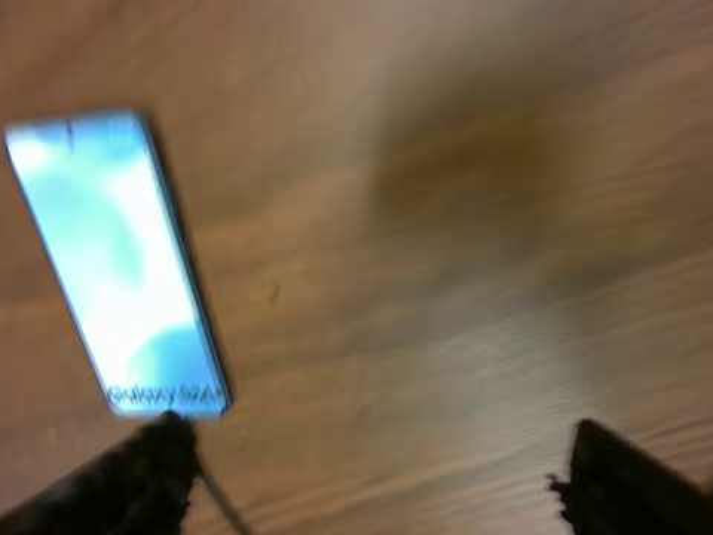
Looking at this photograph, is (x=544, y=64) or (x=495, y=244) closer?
(x=544, y=64)

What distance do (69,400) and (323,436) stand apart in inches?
6.10

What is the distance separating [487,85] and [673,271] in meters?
0.110

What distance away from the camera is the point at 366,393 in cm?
25.0

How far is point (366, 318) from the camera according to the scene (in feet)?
0.762

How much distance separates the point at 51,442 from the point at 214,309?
162 millimetres

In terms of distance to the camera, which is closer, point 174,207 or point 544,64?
point 544,64

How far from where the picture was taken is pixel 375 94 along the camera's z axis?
19.2cm

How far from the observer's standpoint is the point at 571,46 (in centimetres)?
17.0

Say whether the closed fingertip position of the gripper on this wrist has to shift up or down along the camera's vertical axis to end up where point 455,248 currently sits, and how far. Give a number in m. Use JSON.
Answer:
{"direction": "up", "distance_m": 0.043}

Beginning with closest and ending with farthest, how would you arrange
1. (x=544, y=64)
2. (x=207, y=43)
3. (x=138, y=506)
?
(x=138, y=506), (x=544, y=64), (x=207, y=43)

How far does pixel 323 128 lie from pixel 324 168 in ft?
0.055

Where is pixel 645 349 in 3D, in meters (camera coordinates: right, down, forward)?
(0.131, 0.037, 0.209)

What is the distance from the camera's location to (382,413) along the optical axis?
25.3 centimetres

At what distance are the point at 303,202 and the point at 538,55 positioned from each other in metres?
0.112

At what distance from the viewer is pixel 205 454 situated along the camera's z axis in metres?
0.290

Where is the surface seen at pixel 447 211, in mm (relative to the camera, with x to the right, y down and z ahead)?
(39, -24, 204)

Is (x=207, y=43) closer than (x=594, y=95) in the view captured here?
No

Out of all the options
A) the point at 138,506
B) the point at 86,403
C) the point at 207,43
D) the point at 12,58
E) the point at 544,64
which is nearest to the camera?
the point at 138,506

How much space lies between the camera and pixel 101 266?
0.242 meters

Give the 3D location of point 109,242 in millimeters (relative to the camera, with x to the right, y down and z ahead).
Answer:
(-117, -12, 236)

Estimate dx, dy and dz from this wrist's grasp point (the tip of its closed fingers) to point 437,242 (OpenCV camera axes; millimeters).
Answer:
(30, -45, 116)

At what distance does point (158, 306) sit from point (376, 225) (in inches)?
4.61

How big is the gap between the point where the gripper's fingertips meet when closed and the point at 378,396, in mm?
157

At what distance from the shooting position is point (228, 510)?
306 mm

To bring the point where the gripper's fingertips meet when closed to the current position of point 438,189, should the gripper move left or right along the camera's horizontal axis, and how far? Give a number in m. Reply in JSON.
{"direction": "right", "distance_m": 0.029}

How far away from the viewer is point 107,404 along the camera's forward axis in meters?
0.290
